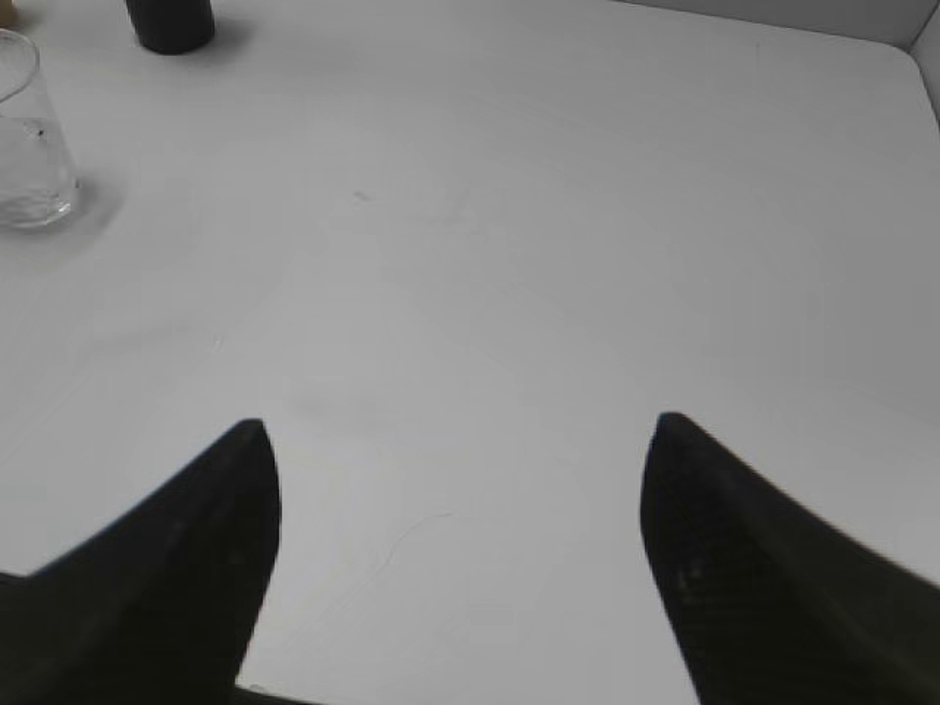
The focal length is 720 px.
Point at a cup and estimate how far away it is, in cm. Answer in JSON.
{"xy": [37, 169], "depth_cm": 41.0}
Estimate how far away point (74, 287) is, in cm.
41.1
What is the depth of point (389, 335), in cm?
40.5
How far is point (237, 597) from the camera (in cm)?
10.2
